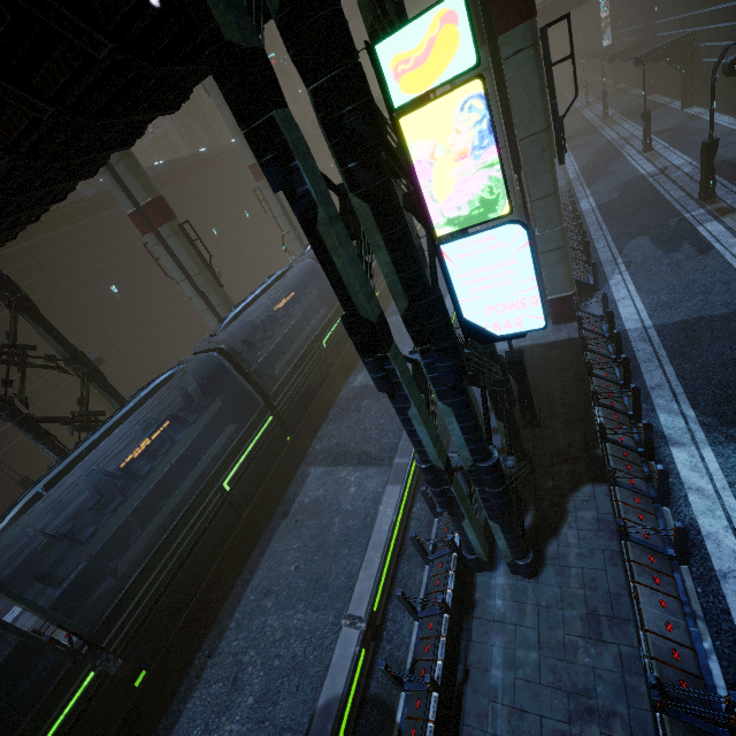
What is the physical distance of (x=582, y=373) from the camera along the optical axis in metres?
11.6

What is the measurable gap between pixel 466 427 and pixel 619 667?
16.1ft

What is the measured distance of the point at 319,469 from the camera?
1478 centimetres

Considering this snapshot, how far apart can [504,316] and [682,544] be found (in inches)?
227

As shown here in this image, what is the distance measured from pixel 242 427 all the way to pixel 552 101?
14311mm

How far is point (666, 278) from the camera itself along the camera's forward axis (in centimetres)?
1354

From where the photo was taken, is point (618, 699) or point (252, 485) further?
point (252, 485)

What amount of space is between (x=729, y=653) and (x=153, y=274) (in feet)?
117

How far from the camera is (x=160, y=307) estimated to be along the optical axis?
97.9 feet

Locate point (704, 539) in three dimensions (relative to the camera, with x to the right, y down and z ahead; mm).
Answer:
(6373, 3258, 6973)

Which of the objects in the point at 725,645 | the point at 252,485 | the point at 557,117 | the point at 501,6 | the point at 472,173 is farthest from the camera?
the point at 252,485

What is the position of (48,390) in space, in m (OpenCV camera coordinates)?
(-19.77, 1.39, 22.80)

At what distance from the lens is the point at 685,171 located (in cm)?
2011

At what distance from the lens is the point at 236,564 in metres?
12.7

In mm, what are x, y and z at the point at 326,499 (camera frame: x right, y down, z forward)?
(-1520, 4769, 13328)

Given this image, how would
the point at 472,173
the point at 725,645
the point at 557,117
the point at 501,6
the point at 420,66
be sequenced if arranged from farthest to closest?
the point at 557,117
the point at 501,6
the point at 725,645
the point at 472,173
the point at 420,66

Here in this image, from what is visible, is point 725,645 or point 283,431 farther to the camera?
point 283,431

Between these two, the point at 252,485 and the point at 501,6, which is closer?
the point at 501,6

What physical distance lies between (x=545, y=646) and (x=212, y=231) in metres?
38.9

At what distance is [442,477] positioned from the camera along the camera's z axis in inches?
254

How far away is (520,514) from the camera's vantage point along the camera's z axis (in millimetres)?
7922

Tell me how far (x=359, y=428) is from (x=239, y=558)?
21.3ft

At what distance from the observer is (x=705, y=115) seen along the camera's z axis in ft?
85.3
